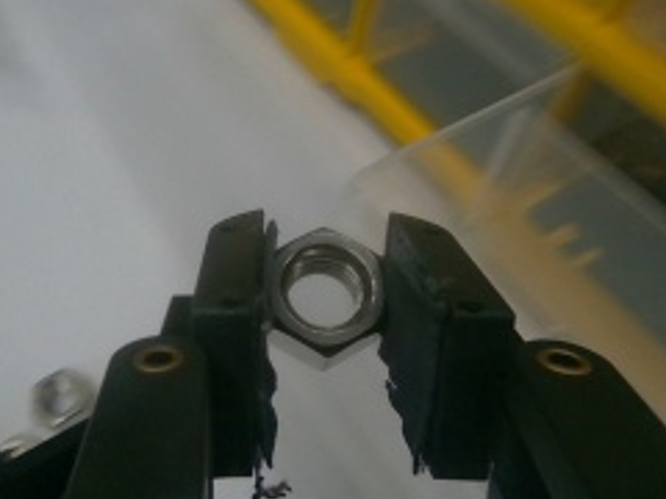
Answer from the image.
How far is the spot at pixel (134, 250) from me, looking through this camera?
That's 27.7 centimetres.
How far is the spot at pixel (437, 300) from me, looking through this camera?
That's 7.5 centimetres.
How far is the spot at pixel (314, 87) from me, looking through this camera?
That's 36.3 centimetres.
